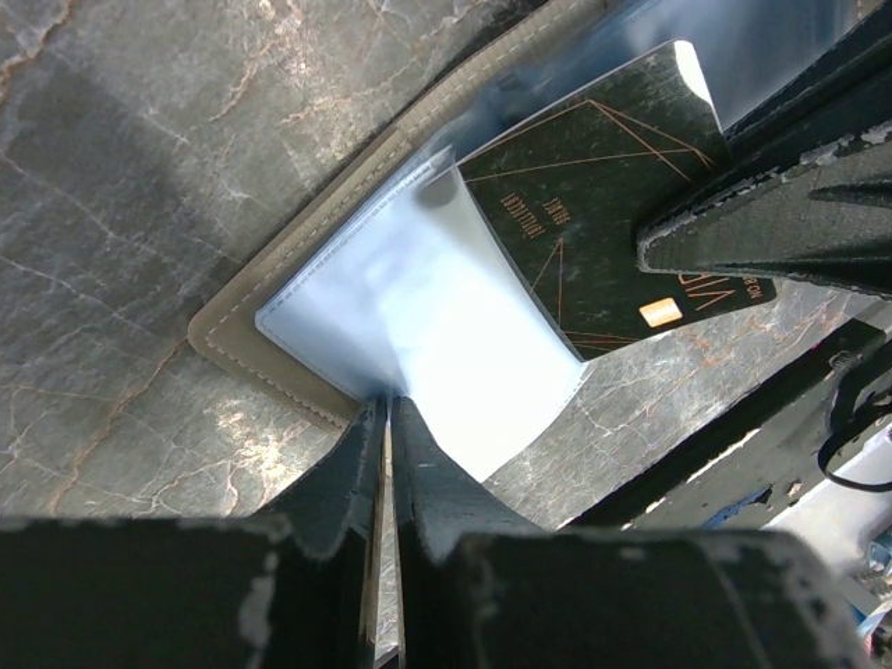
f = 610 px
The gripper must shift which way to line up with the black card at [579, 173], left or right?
Looks like right.

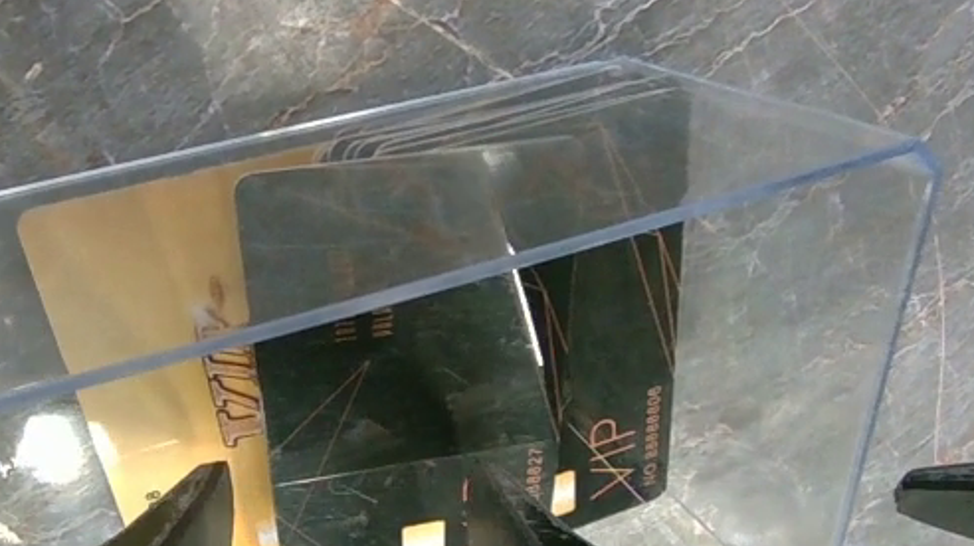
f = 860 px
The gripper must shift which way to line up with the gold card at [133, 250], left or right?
Looks like left.

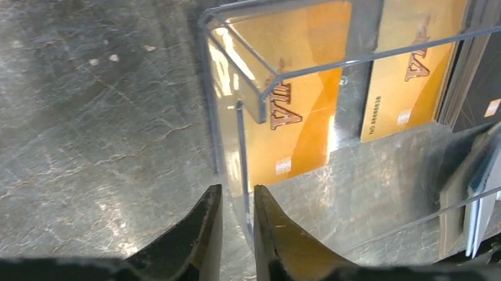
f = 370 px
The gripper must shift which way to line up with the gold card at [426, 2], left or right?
Looks like right.

